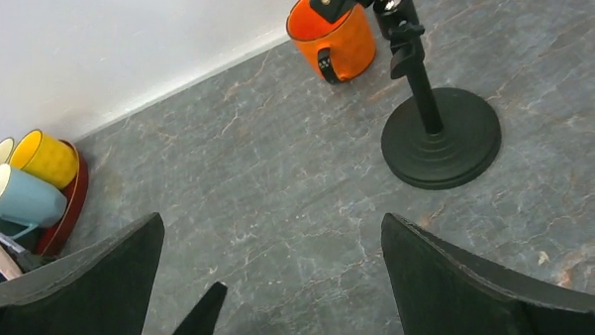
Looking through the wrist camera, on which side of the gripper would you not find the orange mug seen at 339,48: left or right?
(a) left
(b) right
a
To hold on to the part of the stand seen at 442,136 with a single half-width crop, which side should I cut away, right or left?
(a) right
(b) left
b
